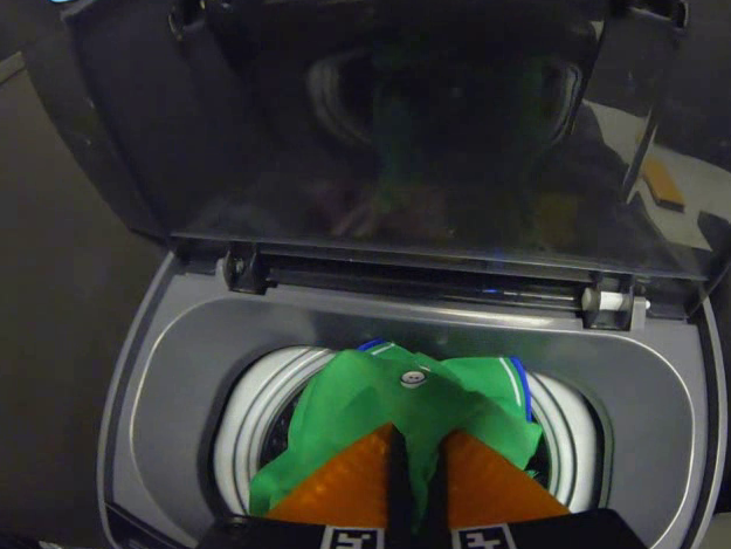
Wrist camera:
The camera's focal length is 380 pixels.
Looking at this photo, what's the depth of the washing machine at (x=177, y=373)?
Somewhere near 9.5 in.
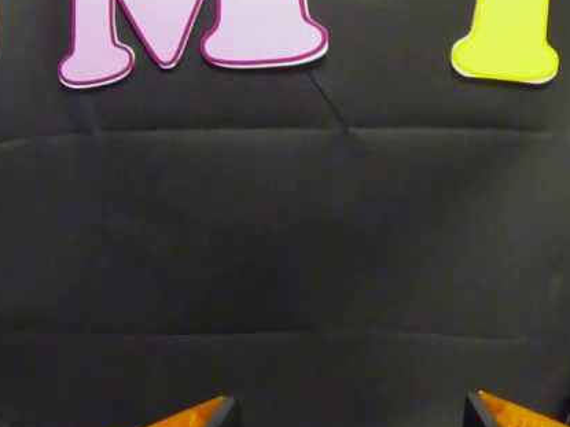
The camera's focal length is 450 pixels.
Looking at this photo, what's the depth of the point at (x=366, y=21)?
Somewhere near 19.8 in.
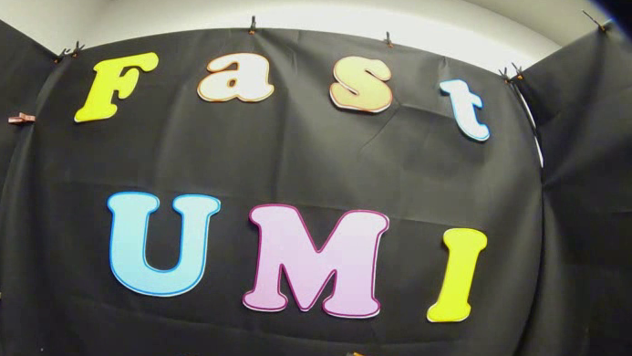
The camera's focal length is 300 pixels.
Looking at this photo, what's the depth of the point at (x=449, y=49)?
Somewhere near 40.3 in.
